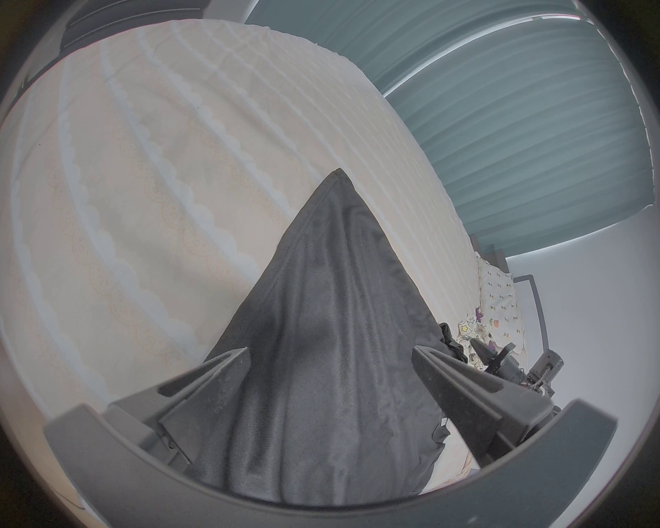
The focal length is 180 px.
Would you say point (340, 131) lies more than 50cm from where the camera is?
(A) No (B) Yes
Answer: (A) No
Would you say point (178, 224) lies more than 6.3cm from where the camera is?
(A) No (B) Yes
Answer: (B) Yes
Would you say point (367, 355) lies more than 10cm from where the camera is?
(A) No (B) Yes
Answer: (B) Yes
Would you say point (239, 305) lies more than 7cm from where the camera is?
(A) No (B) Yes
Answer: (B) Yes
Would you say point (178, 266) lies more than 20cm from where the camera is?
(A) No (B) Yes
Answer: (A) No
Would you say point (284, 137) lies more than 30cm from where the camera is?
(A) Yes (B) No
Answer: (B) No
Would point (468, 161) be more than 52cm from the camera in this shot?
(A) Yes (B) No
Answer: (A) Yes
